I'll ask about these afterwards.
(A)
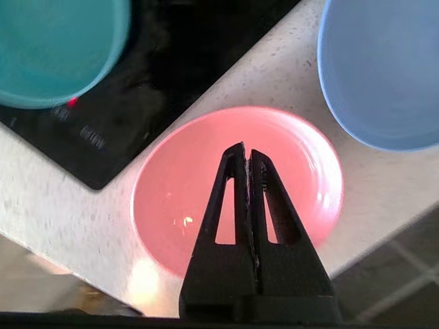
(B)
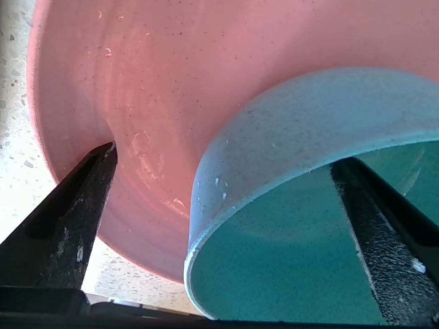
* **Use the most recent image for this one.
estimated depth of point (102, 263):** 20.5 cm
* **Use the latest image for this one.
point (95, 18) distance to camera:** 9.7 cm
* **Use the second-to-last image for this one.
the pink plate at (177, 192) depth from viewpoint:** 28.7 cm
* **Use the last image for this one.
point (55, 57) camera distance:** 9.9 cm
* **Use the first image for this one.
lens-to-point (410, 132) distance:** 30.0 cm
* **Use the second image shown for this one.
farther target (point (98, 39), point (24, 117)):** point (24, 117)
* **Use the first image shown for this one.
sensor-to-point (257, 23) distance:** 25.3 cm
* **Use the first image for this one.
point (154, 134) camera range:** 27.8 cm
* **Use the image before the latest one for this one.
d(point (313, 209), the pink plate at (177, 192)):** 14.4 cm
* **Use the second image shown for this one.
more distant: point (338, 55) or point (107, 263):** point (107, 263)
